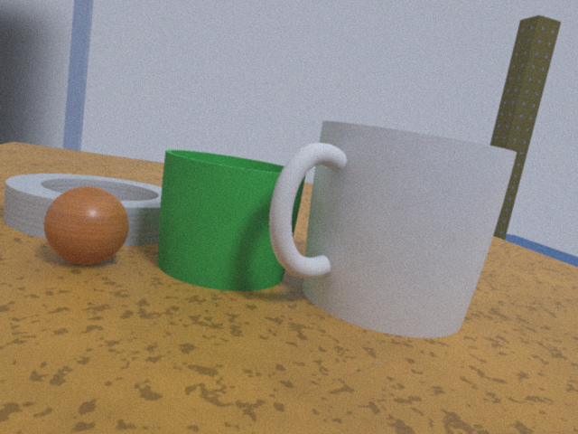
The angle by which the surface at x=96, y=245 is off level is 75 degrees.
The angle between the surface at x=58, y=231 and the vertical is 1 degree.
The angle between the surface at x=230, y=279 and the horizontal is 86 degrees.
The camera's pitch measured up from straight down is 80 degrees.
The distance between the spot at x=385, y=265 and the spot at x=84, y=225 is 14.1 cm.
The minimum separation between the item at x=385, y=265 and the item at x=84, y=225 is 7.9 cm.
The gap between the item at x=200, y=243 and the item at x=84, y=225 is 1.6 cm.
